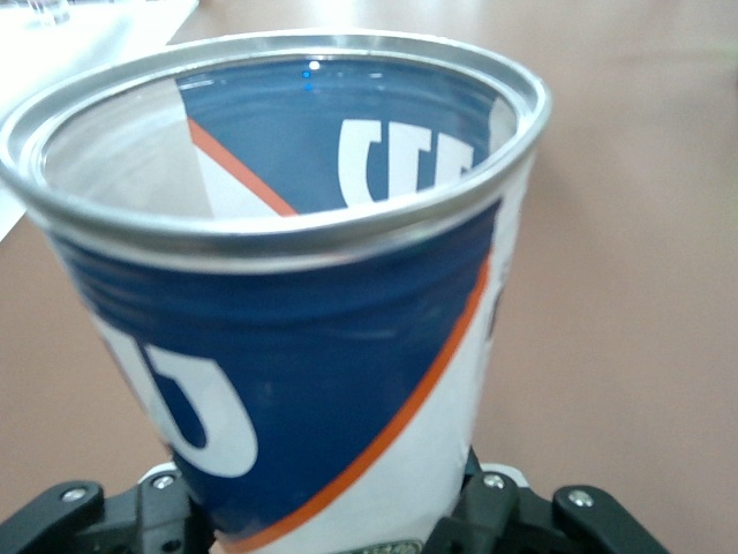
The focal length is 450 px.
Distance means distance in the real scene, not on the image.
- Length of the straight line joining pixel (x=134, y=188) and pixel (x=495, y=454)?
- 25.5 centimeters.
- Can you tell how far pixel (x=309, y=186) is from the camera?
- 15.7 centimeters.
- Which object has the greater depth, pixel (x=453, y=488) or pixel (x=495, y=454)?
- Pixel (x=495, y=454).
